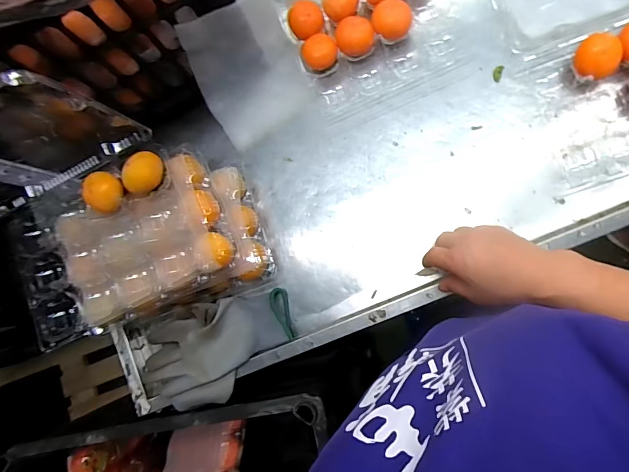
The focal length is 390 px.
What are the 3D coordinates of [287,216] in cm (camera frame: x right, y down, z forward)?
(-3.5, -2.7, 55.3)

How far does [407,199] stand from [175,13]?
1.143 ft

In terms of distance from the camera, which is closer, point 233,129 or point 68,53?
point 68,53

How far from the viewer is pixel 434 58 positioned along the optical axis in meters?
0.518

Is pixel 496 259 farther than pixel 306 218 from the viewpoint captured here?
No

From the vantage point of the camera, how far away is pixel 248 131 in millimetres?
576

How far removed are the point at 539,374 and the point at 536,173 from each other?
0.363 m

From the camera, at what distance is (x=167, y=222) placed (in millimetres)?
490

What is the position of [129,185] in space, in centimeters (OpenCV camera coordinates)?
(-20.5, -5.7, 46.7)

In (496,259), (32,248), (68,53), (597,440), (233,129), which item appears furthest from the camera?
(233,129)

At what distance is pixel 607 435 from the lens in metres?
0.142

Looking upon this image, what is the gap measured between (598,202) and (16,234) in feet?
2.329

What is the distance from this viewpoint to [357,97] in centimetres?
54.1

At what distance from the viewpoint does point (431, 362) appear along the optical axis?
0.258 meters

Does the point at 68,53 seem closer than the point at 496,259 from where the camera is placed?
No

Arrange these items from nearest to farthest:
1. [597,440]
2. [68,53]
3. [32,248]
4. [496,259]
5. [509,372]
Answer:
[597,440]
[509,372]
[496,259]
[68,53]
[32,248]

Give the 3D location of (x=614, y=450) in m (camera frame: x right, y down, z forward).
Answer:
(0.117, 0.084, 0.136)

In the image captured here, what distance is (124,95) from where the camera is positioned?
534 millimetres

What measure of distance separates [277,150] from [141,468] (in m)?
0.605

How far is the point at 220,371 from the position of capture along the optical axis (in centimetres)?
51.9

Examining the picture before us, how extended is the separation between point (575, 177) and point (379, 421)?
1.325ft

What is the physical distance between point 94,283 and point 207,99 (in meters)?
0.275

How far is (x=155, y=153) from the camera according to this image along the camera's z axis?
473mm
